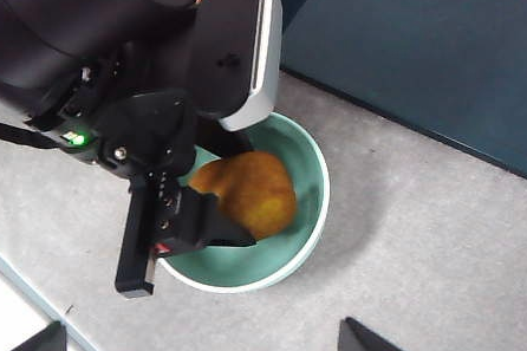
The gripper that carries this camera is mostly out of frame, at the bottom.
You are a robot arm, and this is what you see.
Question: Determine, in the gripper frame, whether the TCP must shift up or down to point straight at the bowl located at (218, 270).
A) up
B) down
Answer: B) down

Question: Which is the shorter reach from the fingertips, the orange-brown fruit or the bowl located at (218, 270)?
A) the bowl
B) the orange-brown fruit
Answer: B) the orange-brown fruit

